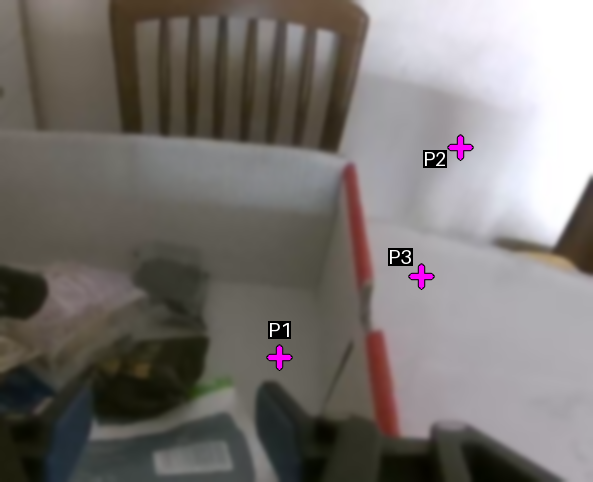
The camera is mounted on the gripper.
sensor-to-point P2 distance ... 110.9 cm
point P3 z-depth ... 40.0 cm
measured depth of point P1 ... 32.4 cm
